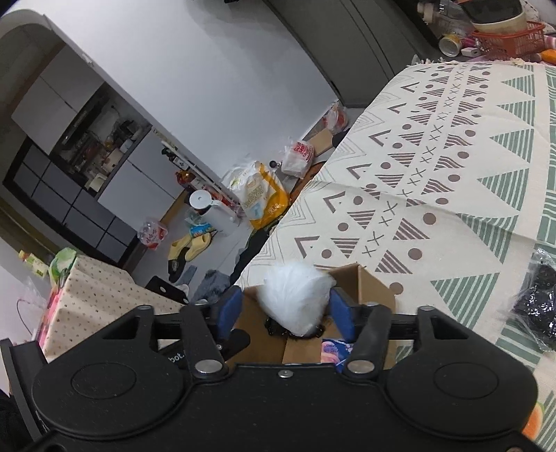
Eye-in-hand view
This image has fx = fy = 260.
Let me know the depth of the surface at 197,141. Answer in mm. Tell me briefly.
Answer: The surface at 197,141 appears at a camera distance of 1163mm.
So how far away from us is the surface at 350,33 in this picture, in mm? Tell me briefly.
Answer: The camera sees the surface at 350,33 at a depth of 982mm.
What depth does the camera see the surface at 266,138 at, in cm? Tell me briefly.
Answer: The distance from the camera to the surface at 266,138 is 134.6cm.
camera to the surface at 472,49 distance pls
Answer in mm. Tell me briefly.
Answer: From where the picture was taken, the surface at 472,49 is about 414mm away.
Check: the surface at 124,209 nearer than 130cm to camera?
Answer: no
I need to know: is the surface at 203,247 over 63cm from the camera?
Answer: yes
